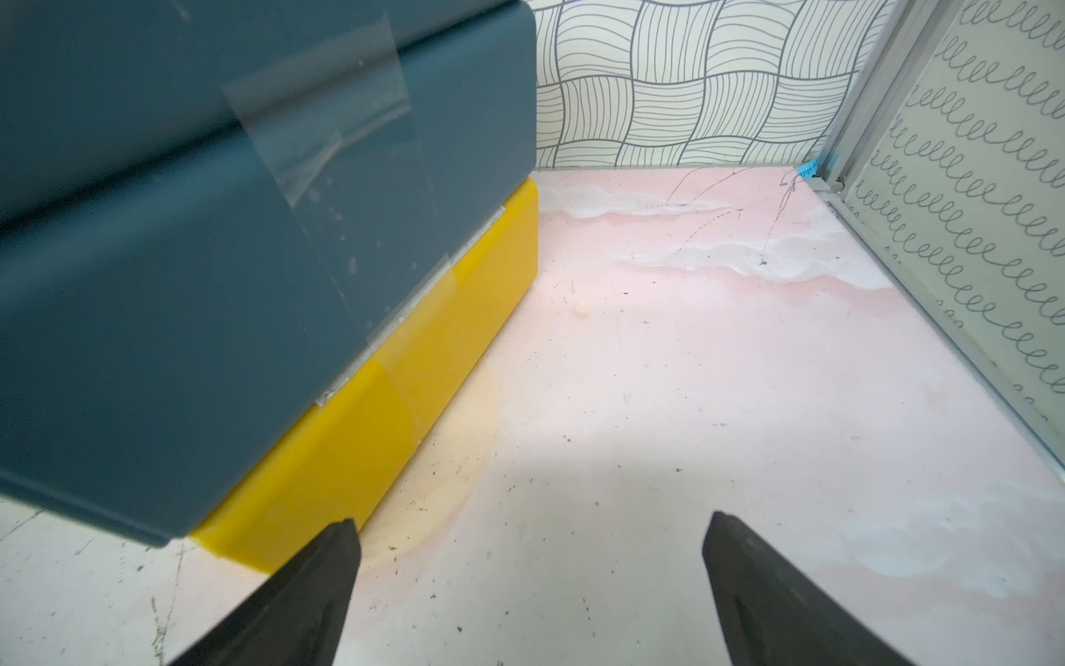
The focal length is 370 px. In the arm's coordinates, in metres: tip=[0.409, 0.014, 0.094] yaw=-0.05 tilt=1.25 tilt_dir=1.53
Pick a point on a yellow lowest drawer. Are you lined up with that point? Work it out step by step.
Yellow lowest drawer: pixel (323, 477)
Where the gripper would land if it went straight down: (534, 608)
Error right in the image ≈ -0.080 m
Error up in the image ≈ 0.031 m
Image right, in the arm's axes = (cos(yaw), sin(yaw)) = (cos(-0.05), sin(-0.05)) = (0.999, -0.050)
Image up, in the arm's axes = (-sin(yaw), cos(yaw)) = (0.050, 0.999)
Move = error right · image right + error up · image up = -0.080 · (0.999, -0.050) + 0.031 · (0.050, 0.999) = (-0.078, 0.035) m
New position = tip + move = (0.409, 0.014) + (-0.078, 0.035) = (0.331, 0.049) m
Distance to move = √((-0.078)² + 0.035²) = 0.085 m
Lined up (within 0.02 m)? 0.085 ≥ 0.02, so no
